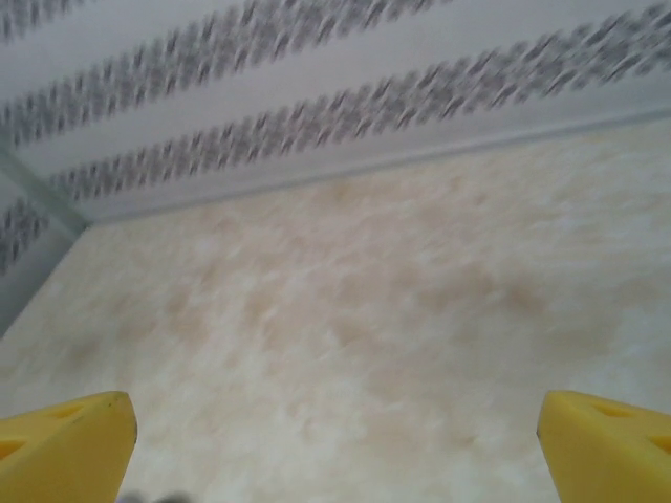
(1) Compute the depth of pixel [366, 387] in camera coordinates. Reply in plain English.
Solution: The range from the camera to pixel [366, 387] is 36.1 centimetres.
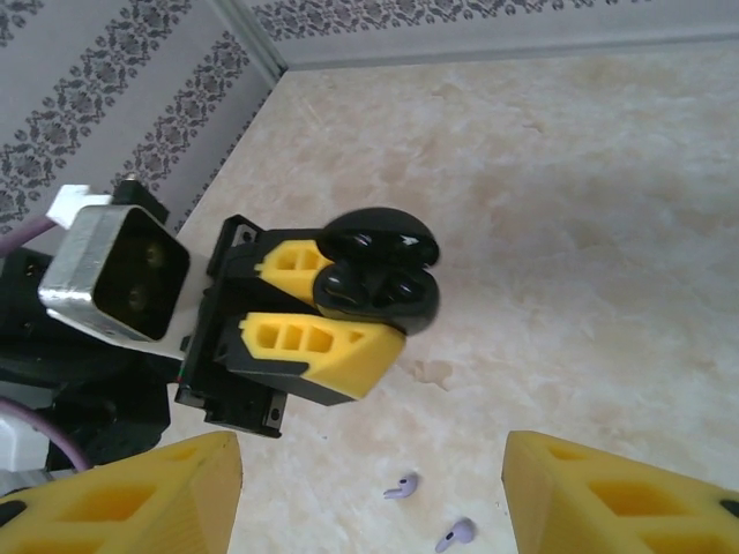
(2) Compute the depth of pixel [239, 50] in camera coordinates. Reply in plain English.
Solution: The range from the camera to pixel [239, 50] is 83.9 centimetres.
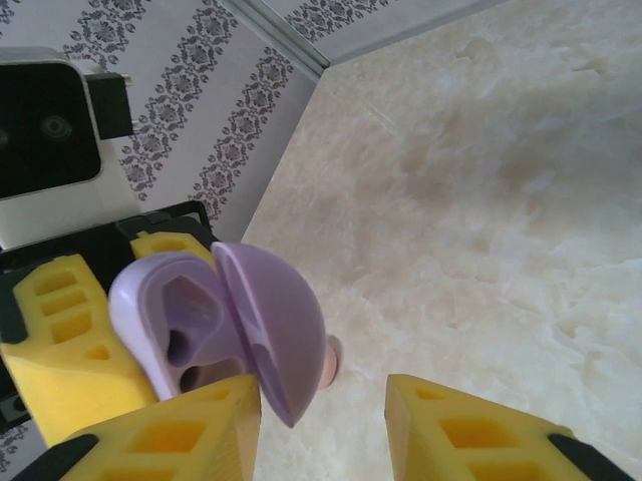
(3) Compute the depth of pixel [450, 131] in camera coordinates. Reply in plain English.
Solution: The range from the camera to pixel [450, 131] is 41.8 centimetres.
